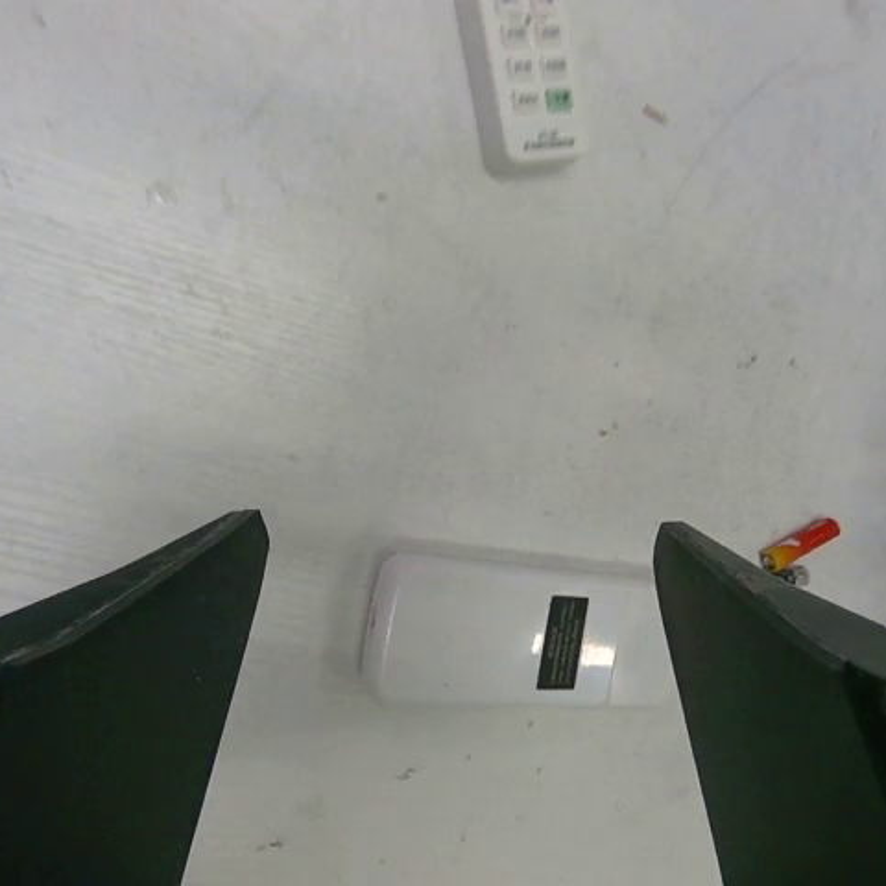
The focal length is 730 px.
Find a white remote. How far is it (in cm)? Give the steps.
Position in the image: (519, 59)
Endpoints: (471, 90), (576, 71)
Apparent size = sqrt((576 - 471)^2 + (90 - 71)^2) = 107 px
Physical size: about 3.8 cm
Depth = focal length * physical size / apparent size = 730 * 3.8 / 107 = 25.9 cm
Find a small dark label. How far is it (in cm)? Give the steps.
Position in the image: (569, 610)
Endpoints: (556, 689), (569, 596)
Apparent size = sqrt((569 - 556)^2 + (689 - 596)^2) = 94 px
Physical size: about 3.6 cm
Depth = focal length * physical size / apparent size = 730 * 3.6 / 94 = 28.0 cm
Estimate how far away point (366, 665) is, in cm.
25.9
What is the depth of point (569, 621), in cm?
27.7
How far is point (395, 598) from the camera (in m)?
0.258
